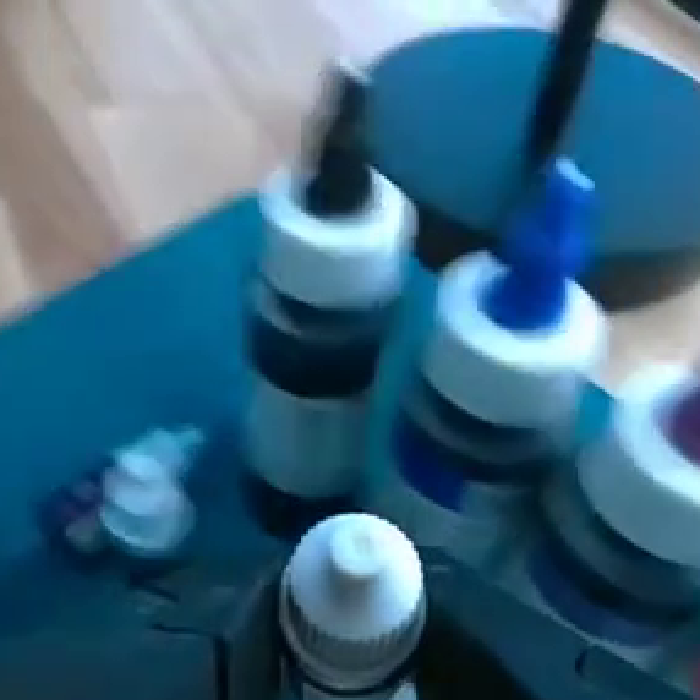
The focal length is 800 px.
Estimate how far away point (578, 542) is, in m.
0.13
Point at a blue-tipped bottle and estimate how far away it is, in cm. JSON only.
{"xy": [483, 429], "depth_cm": 13.4}
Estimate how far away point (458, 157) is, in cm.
28.1
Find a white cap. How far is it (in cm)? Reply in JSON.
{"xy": [351, 595], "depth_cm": 8.5}
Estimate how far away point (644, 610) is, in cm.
12.4
